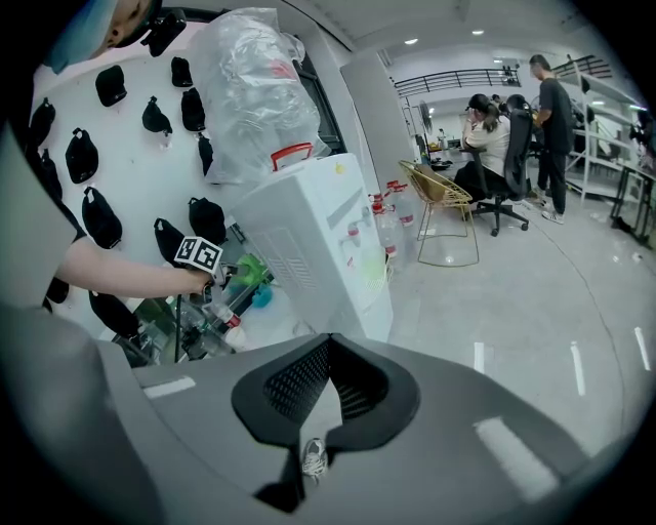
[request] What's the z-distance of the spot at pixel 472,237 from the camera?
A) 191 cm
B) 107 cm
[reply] B)
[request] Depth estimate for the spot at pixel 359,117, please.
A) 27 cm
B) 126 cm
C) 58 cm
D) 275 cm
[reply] B)
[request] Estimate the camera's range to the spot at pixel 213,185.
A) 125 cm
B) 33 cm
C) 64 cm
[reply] C)
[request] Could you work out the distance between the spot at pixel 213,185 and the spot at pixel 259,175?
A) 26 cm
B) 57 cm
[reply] B)
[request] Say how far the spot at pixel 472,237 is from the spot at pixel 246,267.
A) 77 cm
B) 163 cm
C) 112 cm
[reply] B)
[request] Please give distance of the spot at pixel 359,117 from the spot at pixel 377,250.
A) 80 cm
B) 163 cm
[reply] B)
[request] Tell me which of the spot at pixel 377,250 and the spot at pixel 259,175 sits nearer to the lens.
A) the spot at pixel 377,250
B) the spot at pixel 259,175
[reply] B)
